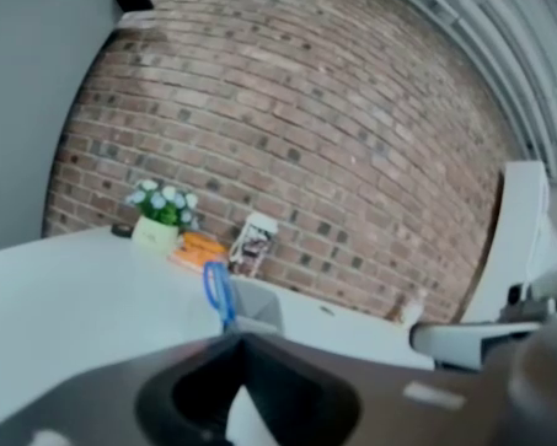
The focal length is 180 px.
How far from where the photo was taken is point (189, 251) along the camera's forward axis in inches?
16.18

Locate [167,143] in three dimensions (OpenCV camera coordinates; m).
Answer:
(-0.320, -0.251, 0.476)

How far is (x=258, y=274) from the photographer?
0.58 metres

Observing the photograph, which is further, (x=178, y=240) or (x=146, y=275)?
(x=178, y=240)

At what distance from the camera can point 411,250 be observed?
70.9 cm

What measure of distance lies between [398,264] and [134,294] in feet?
2.83

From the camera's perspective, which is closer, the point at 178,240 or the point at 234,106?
the point at 178,240

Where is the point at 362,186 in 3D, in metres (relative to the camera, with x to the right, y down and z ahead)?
(0.283, -0.126, 0.624)

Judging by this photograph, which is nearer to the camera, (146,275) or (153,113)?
(146,275)

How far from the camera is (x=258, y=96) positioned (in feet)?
1.71

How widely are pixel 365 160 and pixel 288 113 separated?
0.30 metres

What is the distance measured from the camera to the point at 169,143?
47.7 centimetres

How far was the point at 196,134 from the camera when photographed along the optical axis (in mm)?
493

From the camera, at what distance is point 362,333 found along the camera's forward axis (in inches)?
18.28

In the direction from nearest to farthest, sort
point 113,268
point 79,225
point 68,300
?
point 68,300, point 113,268, point 79,225

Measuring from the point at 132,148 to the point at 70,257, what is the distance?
1.310 ft

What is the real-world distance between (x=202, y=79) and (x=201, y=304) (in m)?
0.64

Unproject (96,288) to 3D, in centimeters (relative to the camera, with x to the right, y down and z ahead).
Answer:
(-26.6, 9.4, 18.2)

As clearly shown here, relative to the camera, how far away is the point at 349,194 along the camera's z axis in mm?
617

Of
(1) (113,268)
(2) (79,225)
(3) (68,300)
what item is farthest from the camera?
(2) (79,225)

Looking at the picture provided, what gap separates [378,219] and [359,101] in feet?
1.36

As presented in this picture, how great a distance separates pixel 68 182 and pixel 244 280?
2.393 ft

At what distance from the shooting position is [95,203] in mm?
432
